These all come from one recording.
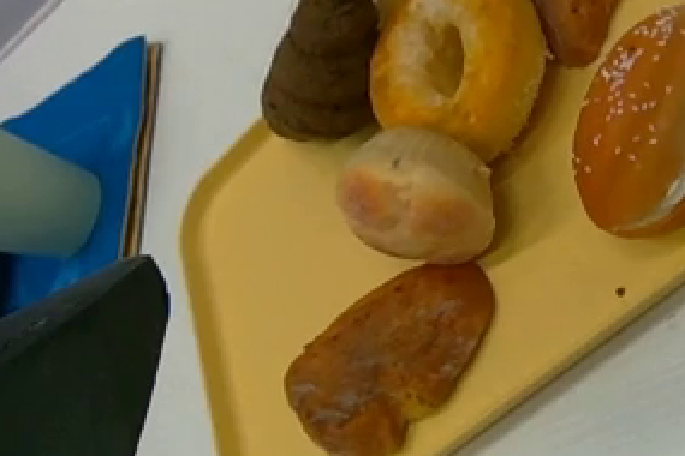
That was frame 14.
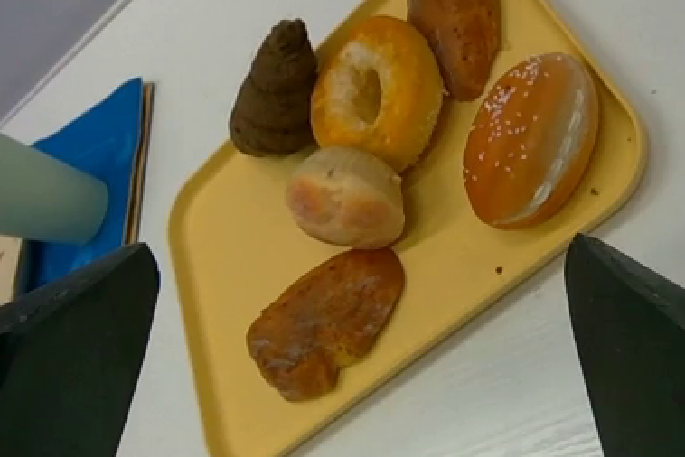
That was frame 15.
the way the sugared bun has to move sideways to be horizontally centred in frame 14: left.
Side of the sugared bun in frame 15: right.
